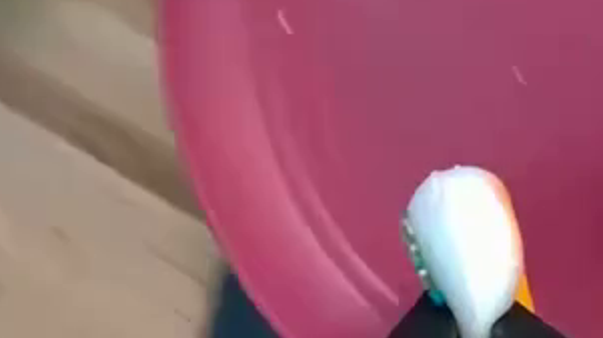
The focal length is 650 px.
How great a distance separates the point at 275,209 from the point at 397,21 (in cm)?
5.4

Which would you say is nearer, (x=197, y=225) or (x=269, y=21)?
(x=269, y=21)

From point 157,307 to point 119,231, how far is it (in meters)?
0.03

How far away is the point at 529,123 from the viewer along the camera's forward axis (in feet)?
0.47

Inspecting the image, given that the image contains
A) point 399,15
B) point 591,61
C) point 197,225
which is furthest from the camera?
point 197,225

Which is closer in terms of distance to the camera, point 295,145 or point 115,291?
point 295,145

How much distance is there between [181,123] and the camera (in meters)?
0.16

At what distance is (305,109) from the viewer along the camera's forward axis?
0.16 m

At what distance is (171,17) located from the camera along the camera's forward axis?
0.514 feet

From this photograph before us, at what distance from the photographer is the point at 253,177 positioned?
6.32 inches

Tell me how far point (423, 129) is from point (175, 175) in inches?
3.29

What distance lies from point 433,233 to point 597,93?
0.06m

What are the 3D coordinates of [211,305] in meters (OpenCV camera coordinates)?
(-0.027, 0.042, 0.203)

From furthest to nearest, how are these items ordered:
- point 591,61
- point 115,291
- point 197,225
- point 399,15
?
1. point 115,291
2. point 197,225
3. point 399,15
4. point 591,61

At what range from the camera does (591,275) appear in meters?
0.14

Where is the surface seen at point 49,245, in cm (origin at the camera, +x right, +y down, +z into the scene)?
(-8.4, 2.6, 23.6)

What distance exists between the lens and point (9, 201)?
24.3 cm

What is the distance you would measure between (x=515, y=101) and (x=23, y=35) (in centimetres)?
16.4

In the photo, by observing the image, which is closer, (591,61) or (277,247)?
(591,61)

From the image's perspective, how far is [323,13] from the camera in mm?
160

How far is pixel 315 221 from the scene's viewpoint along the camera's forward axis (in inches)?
6.29

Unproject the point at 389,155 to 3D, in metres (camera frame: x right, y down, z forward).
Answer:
(0.022, -0.003, 0.157)

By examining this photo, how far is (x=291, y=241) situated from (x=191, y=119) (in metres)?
0.04
